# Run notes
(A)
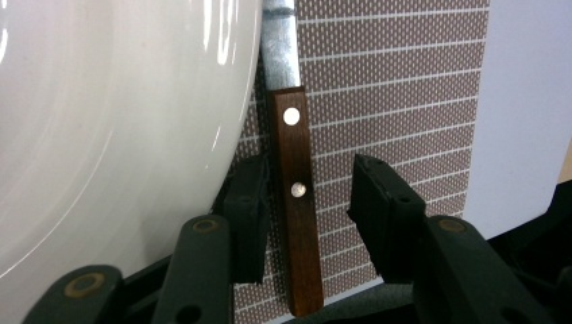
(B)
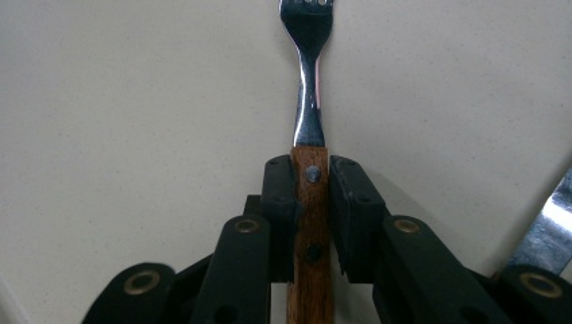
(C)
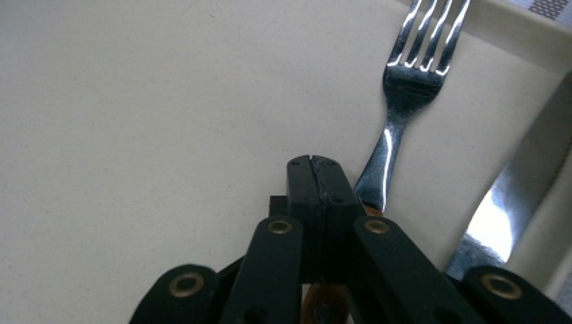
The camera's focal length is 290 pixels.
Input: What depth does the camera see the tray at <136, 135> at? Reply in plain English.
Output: I'd estimate 135 millimetres.
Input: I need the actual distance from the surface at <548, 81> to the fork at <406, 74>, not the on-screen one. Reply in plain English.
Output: Somewhere around 52 millimetres.
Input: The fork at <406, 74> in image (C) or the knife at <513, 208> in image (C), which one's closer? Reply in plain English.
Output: The closer one is the knife.
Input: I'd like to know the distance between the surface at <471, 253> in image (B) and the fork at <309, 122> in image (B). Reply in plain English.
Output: Somewhere around 71 millimetres.
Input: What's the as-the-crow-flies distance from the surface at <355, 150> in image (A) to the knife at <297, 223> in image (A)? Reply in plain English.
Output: I'd say 46 millimetres.
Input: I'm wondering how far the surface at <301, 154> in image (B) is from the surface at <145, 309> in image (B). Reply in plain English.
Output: Roughly 60 millimetres in a straight line.
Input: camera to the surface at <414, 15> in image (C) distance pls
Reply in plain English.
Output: Close to 133 millimetres.
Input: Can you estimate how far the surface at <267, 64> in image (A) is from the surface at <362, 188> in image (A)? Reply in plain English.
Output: Around 52 millimetres, point to point.
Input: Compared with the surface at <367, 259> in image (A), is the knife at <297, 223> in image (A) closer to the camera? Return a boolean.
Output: True
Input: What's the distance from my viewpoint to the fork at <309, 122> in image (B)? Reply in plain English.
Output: Somewhere near 106 millimetres.
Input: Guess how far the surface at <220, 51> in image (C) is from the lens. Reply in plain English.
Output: 144 millimetres, roughly.
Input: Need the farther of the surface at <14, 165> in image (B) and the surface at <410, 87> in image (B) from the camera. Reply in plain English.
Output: Probably the surface at <14, 165> in image (B).
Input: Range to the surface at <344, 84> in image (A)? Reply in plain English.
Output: Roughly 115 millimetres from the viewpoint.
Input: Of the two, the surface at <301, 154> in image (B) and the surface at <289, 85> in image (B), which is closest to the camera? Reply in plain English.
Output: The surface at <301, 154> in image (B) is in front.
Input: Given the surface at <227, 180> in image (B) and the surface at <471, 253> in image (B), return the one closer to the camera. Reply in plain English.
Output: I'd say the surface at <471, 253> in image (B).
